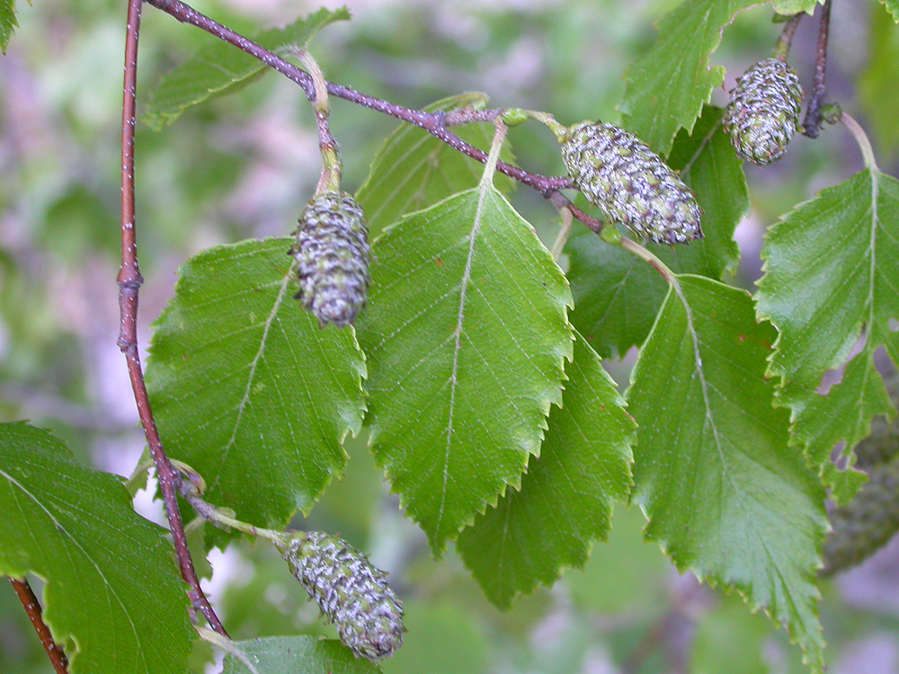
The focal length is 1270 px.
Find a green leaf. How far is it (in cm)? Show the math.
Location: (462, 354)
Edge pixels: (440, 551), (478, 187)
Size in the image = √((478 - 440)² + (551 - 187)²) = 366 px
Actual size ≈ 6.0 cm
Depth = focal length × actual size / size in the image = 1270 × 6.0 / 366 = 20.8 cm
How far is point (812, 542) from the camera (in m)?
0.223
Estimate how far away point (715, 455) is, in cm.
22.4
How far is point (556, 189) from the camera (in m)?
0.212
